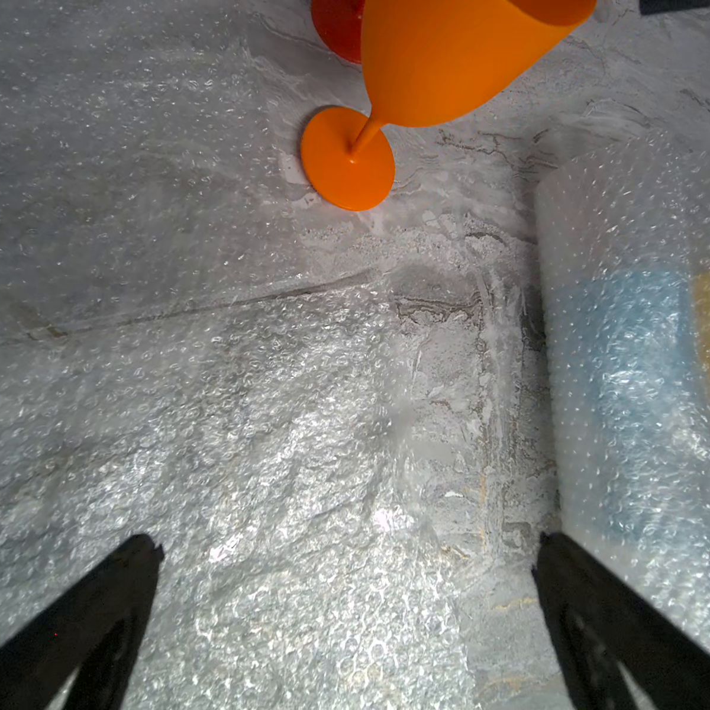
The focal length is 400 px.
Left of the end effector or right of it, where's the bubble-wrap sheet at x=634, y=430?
Hmm, right.
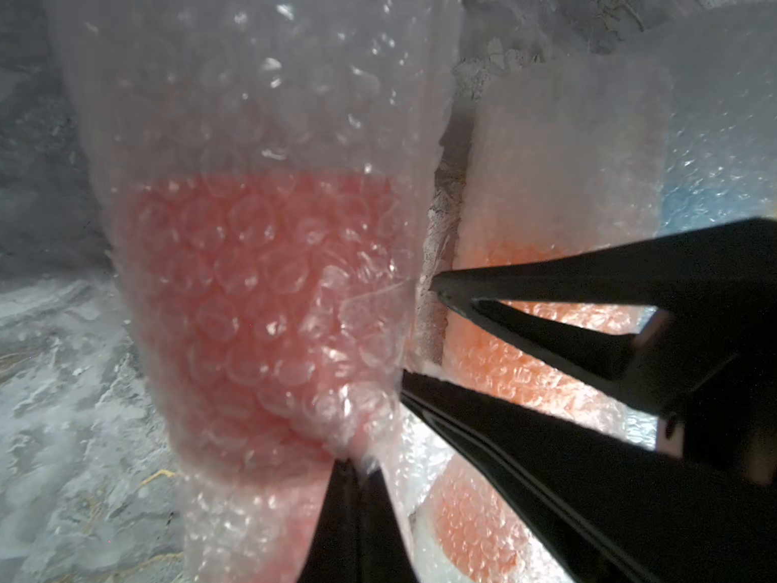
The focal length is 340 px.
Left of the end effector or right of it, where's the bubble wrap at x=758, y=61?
Hmm, right.
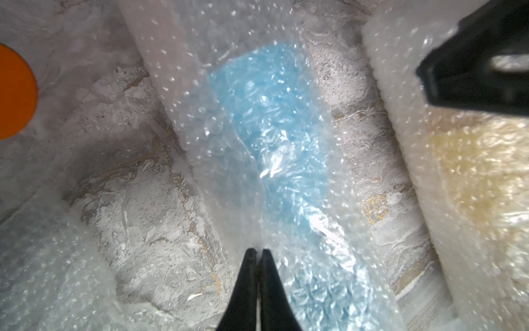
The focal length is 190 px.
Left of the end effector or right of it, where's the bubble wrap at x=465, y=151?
Hmm, right.
